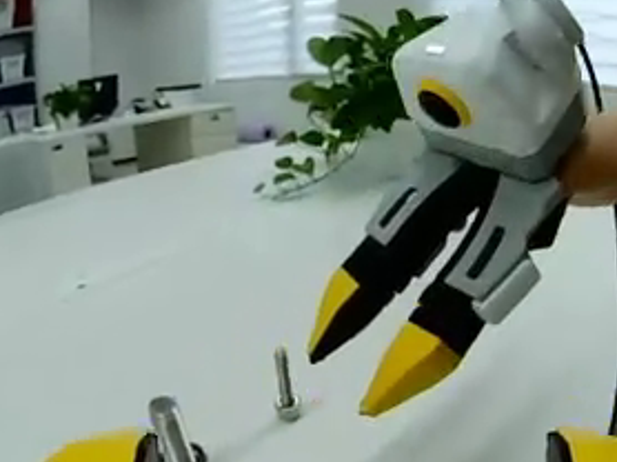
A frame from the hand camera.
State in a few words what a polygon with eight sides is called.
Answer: An octagon
The point at (x=289, y=3) and the point at (x=109, y=25): how much farther off is the second one (centimeters)? Return JSON.
Answer: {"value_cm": 109.6}
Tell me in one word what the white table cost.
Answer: Unknown
Please identify which of the point at (x=560, y=265) and the point at (x=209, y=234) is nearest the camera. Return JSON.
Answer: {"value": "point at (x=560, y=265)"}
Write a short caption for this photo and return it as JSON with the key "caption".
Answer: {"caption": "A gripper with yellow tips reaches over a white table in an office"}
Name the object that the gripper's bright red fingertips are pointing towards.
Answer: A metal screw, but the fingertips are yellow and black.
Which is closer to where the photo was taken from, the leafy green pot plant at pixel (x=360, y=89) or the point at (x=314, y=278)? Return JSON.
Answer: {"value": "point at (x=314, y=278)"}
